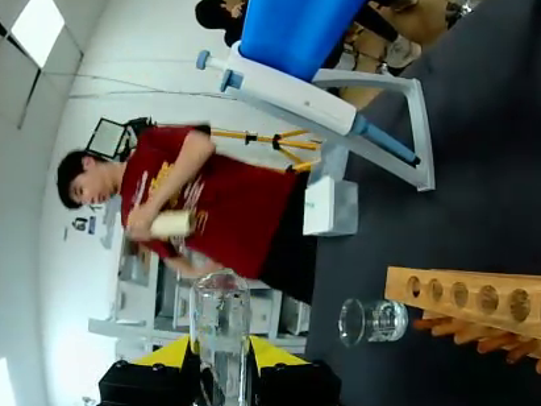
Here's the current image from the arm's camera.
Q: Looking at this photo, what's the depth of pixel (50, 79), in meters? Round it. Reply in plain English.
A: Pixel (50, 79) sits 1.76 m from the camera.
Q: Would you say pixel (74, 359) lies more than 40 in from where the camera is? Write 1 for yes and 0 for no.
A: 1
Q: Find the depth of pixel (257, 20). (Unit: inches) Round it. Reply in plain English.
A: The camera sees pixel (257, 20) at a depth of 7 in.
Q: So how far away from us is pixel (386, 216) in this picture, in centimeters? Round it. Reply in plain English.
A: Pixel (386, 216) lies at roughly 43 cm from the camera.
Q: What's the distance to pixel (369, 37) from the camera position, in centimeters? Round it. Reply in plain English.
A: Along the camera's viewing axis, pixel (369, 37) is 184 cm out.
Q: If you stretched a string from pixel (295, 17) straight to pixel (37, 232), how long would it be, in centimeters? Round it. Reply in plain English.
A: Between pixel (295, 17) and pixel (37, 232), the distance is 273 cm.
